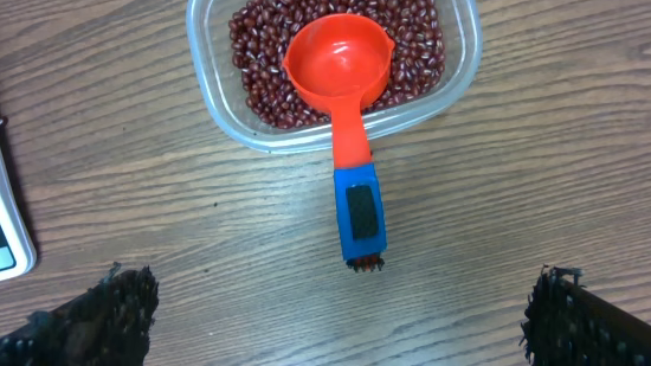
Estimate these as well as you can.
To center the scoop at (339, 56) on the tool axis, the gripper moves 0.3 in to the left and 0.9 in up.
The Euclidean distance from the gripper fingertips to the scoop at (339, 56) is 7.3 in.
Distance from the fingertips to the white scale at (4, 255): 12.3 in.
